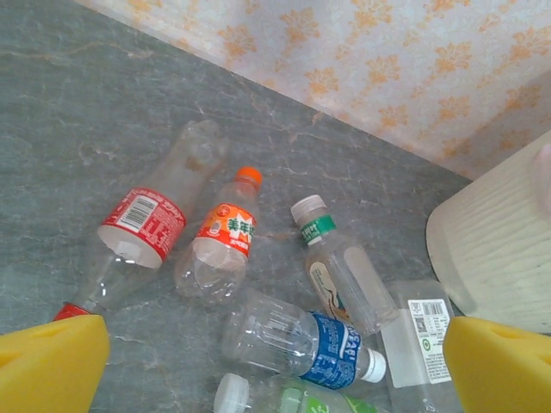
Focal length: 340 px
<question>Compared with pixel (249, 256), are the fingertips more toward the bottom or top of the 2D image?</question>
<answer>Bottom.</answer>
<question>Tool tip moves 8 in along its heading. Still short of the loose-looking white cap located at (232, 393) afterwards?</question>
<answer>No.</answer>
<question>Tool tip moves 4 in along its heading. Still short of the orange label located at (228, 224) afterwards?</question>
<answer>Yes.</answer>
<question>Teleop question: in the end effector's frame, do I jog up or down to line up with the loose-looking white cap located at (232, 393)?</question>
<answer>down</answer>
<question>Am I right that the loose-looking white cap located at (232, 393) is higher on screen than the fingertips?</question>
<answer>No.</answer>
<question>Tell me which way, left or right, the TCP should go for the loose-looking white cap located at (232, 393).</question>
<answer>left</answer>
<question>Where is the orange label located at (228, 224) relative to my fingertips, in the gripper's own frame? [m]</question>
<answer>0.045 to the left; 0.081 down; 0.210 forward</answer>
